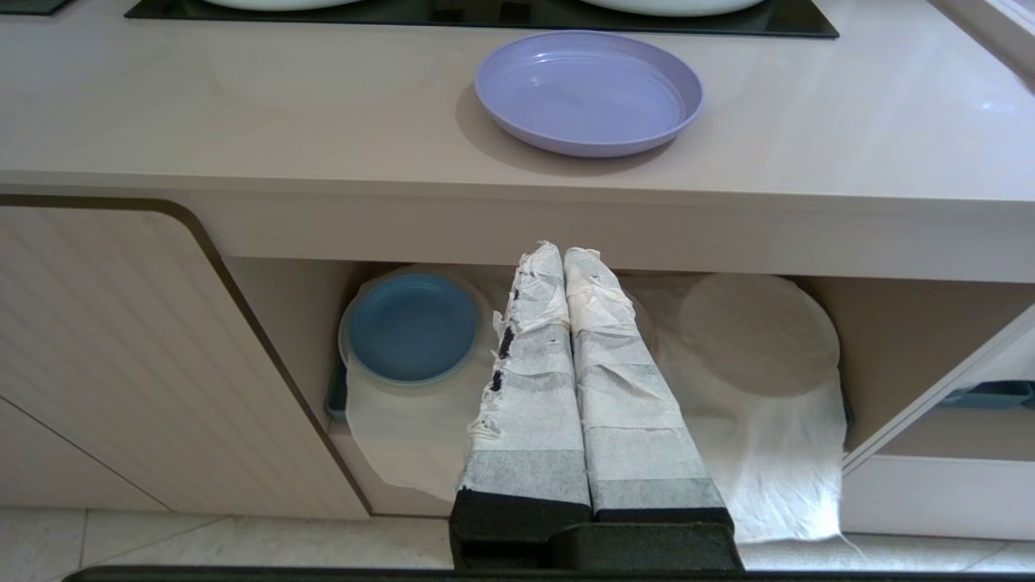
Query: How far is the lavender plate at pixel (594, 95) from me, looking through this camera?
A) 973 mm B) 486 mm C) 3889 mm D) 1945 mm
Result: B
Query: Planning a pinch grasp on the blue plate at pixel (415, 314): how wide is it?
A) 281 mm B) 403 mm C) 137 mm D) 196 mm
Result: D
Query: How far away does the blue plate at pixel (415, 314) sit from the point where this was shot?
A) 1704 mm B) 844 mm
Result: B
